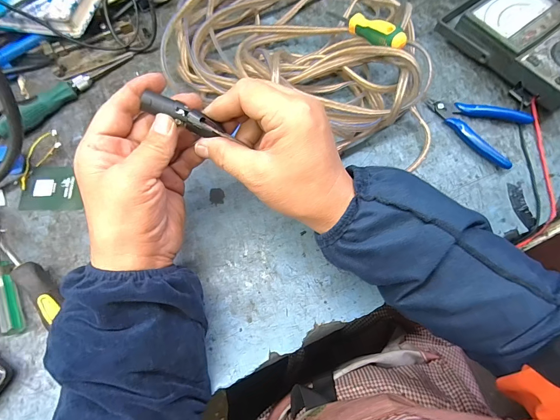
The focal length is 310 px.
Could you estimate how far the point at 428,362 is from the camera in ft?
1.582

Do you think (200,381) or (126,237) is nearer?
(126,237)

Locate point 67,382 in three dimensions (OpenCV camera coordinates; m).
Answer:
(-0.149, 0.121, 0.219)

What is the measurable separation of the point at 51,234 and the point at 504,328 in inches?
18.49

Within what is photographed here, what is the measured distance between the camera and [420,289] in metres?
0.266

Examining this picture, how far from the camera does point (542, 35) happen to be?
0.377 m

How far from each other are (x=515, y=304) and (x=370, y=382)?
0.249 meters

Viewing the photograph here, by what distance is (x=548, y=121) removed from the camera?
39.6cm

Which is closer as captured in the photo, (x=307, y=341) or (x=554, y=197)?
(x=307, y=341)

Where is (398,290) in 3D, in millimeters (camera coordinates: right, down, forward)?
(104, 70, 266)

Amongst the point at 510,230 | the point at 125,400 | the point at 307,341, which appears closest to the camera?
the point at 125,400

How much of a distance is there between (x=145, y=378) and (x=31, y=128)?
0.345m

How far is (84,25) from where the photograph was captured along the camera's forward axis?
15.93 inches

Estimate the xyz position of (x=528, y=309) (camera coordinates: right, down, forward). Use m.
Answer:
(0.208, 0.083, 0.252)

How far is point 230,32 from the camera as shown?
1.390ft

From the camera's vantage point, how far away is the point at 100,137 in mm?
243

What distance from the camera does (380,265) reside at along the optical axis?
248mm

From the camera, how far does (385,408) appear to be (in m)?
0.318

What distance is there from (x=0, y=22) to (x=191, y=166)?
1.193ft

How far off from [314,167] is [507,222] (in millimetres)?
272

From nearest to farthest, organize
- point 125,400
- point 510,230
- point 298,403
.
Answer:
1. point 125,400
2. point 510,230
3. point 298,403

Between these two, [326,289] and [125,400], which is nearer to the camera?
[125,400]

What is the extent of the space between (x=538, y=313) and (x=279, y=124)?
10.40 inches
